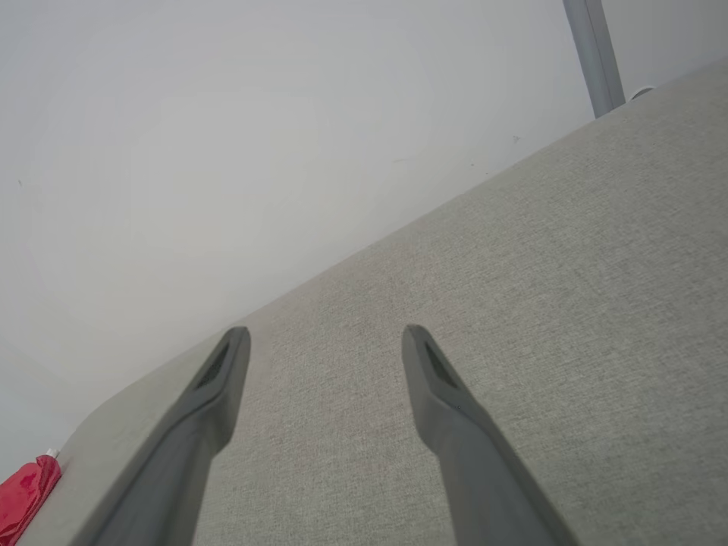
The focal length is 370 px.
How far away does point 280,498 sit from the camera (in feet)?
0.810

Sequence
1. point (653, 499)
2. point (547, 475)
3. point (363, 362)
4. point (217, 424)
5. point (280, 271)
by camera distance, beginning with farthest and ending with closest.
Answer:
point (280, 271), point (363, 362), point (547, 475), point (653, 499), point (217, 424)

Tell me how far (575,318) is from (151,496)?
0.772ft

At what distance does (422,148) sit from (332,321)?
0.322 metres

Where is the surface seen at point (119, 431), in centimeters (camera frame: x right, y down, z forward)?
(-32.0, 20.9, 45.7)

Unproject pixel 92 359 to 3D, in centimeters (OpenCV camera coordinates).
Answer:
(-57.2, 18.5, 73.1)

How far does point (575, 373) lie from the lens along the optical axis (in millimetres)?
211

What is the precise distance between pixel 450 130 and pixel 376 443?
45.3cm

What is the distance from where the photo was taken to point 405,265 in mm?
370

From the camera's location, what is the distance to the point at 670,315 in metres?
0.207

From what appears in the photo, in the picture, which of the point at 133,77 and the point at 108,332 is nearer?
the point at 133,77

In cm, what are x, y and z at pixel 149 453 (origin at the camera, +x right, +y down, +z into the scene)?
(-3.9, 3.3, 6.5)

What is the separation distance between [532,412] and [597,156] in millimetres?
248

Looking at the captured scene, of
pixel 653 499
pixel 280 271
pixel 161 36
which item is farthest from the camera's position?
pixel 280 271

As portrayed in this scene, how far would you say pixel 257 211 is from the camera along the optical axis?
58.9 cm

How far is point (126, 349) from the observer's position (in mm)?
721

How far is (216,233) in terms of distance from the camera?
603 millimetres

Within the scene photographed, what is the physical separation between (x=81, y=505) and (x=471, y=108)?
26.94 inches

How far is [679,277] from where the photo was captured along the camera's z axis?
0.721 ft

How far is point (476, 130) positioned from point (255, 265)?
1.327ft

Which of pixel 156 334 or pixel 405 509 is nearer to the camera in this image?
pixel 405 509

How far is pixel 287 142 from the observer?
0.539m

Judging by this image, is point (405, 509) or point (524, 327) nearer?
point (405, 509)
